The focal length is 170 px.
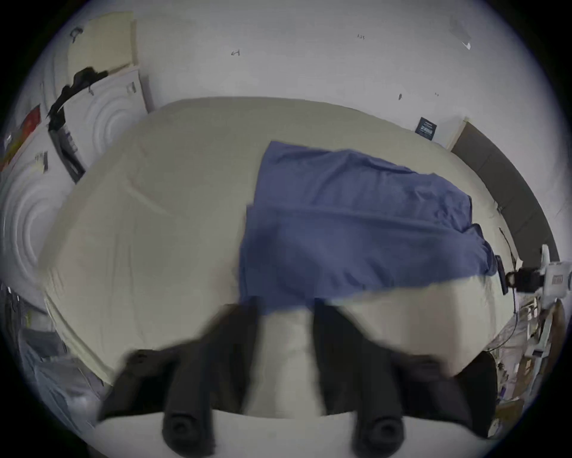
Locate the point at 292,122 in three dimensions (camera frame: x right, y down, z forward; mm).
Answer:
(18, -344, 472)

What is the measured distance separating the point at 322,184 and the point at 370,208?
98 mm

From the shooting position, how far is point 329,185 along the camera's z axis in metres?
0.300

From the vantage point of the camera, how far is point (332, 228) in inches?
9.58

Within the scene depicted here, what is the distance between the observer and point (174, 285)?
177mm

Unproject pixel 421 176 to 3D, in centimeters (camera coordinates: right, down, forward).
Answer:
(34.6, -13.6, 33.0)

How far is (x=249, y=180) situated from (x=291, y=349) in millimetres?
266

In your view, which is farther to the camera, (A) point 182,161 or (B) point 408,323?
(A) point 182,161

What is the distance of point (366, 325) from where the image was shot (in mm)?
175

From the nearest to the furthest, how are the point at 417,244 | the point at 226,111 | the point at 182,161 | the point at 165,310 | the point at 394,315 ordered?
the point at 165,310
the point at 394,315
the point at 417,244
the point at 182,161
the point at 226,111

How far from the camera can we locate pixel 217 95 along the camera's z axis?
2.435 ft

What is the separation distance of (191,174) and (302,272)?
27.6 centimetres

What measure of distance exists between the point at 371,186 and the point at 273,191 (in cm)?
20.4

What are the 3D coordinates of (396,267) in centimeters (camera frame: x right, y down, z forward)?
(16.5, 5.6, 21.7)

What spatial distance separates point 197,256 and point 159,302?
8.1cm

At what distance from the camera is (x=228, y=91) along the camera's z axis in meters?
0.732

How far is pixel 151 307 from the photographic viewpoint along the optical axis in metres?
0.155

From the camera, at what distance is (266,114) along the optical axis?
1.646 ft

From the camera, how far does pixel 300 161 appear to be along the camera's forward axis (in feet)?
1.040

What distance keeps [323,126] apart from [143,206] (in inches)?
21.31

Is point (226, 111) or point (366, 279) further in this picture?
point (226, 111)

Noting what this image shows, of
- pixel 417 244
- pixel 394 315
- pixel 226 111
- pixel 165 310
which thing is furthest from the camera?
pixel 226 111

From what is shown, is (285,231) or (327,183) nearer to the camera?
(285,231)
